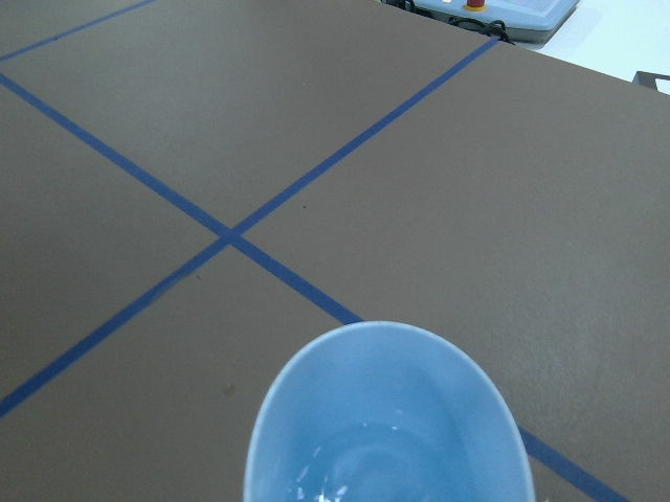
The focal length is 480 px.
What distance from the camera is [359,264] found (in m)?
0.327

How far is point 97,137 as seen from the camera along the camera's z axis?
0.425 meters

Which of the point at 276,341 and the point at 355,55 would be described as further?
the point at 355,55

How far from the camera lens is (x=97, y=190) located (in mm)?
378

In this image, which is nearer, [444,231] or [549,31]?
[444,231]

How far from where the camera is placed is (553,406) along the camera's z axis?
0.855 feet

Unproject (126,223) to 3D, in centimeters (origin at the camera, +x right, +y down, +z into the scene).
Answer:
(-15.3, -1.9, 35.4)

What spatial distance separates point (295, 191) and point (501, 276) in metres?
0.164

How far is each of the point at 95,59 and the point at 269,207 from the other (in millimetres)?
315

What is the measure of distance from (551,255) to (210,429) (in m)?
0.244

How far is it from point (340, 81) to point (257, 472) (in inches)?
15.93

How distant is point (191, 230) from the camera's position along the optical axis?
1.144ft

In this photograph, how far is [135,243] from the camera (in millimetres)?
341

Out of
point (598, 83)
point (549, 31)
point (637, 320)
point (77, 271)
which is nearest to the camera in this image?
point (637, 320)

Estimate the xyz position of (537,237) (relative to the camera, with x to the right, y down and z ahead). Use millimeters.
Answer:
(143, -8, 343)

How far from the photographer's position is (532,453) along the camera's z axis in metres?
0.245

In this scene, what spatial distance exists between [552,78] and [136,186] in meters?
0.408

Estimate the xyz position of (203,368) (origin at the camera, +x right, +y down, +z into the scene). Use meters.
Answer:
(-0.075, 0.068, 0.276)

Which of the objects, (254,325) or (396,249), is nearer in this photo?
(254,325)

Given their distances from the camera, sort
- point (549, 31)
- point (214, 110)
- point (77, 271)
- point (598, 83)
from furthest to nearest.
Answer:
point (549, 31) → point (598, 83) → point (214, 110) → point (77, 271)

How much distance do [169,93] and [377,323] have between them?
383mm

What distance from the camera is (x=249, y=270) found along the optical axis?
1.064 ft

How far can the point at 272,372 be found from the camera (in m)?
0.274
